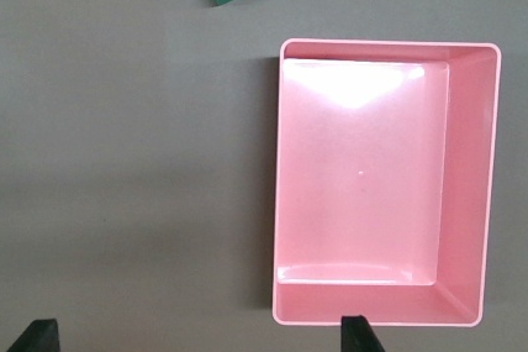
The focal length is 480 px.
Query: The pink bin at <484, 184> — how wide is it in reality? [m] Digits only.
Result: 0.254
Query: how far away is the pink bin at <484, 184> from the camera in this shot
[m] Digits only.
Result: 0.543
